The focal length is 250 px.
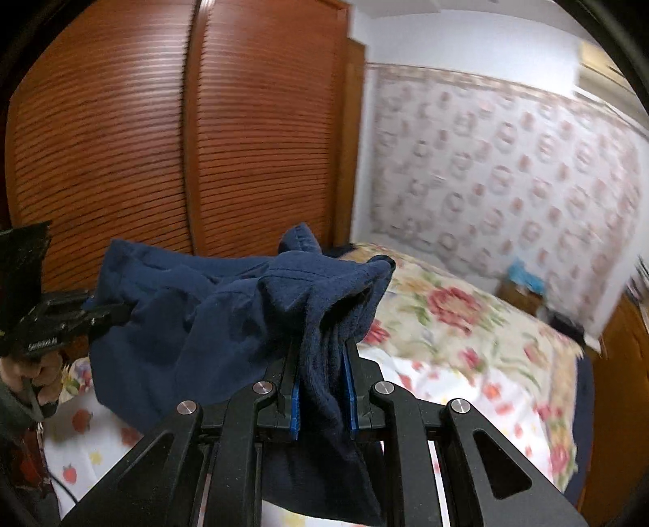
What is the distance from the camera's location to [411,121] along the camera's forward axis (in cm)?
156.8

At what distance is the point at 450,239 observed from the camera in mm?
1727

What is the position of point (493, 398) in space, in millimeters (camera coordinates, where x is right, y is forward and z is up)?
(453, 495, -322)

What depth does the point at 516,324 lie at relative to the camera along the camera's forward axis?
2.954 ft

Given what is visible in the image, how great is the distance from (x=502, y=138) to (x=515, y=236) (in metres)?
0.689

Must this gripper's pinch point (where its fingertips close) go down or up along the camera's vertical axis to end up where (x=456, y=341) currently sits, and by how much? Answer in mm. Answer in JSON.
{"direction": "down", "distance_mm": 201}

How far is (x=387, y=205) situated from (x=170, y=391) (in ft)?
6.852

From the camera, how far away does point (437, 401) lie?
55.3 centimetres

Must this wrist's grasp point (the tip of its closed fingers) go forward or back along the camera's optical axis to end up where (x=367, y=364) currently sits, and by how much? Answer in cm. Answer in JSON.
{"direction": "back", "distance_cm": 3.5}

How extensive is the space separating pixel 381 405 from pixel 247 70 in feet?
3.232

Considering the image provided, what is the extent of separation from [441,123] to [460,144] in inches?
8.28

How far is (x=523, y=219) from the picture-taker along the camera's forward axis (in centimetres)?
127.2

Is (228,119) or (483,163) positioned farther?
(483,163)

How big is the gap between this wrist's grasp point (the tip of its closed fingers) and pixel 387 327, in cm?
78.4

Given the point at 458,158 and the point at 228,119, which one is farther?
the point at 458,158

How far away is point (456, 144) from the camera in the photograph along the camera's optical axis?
1.420 metres

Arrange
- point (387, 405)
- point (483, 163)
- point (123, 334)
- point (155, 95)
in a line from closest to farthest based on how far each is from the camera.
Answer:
point (387, 405), point (123, 334), point (155, 95), point (483, 163)

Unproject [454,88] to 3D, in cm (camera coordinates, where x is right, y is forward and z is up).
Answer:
(93.7, 122.6, 133.9)

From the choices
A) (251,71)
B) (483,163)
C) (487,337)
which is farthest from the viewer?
(483,163)

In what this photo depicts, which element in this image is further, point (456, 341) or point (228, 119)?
point (456, 341)

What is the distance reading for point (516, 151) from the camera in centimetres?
113.2

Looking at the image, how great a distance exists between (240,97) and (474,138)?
1.513 meters

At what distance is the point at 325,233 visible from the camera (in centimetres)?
134.3

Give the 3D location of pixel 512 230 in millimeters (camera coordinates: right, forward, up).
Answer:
(1320, 1361, 323)

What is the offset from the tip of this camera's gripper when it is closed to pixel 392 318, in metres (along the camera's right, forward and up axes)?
(0.261, 0.780, -0.118)

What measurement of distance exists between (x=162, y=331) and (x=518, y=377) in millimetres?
1021

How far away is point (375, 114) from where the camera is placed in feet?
5.652
